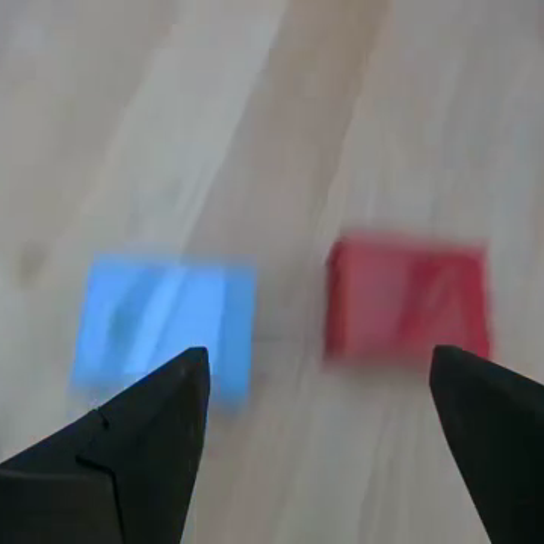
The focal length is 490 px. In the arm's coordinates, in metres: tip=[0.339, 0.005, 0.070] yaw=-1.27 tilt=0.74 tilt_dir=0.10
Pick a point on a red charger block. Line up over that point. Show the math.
Red charger block: at (408, 293)
Going straight down, the gripper lands at: (264, 403)
Gap right in the picture ≈ 0.047 m
Gap up in the picture ≈ 0.036 m
Picture right, in the arm's axes = (cos(yaw), sin(yaw)) = (cos(-1.27), sin(-1.27)) = (0.296, -0.955)
Picture up, in the arm's axes = (-sin(yaw), cos(yaw)) = (0.955, 0.296)
Move = gap right × picture right + gap up × picture up = 0.047 × (0.296, -0.955) + 0.036 × (0.955, 0.296) = (0.048, -0.034) m
Target = tip + move = (0.339, 0.005) + (0.048, -0.034) = (0.387, -0.029) m
Distance to move = √(0.048² + (-0.034)²) = 0.059 m
Lined up already (within 0.02 m)? 0.059 ≥ 0.02, so no
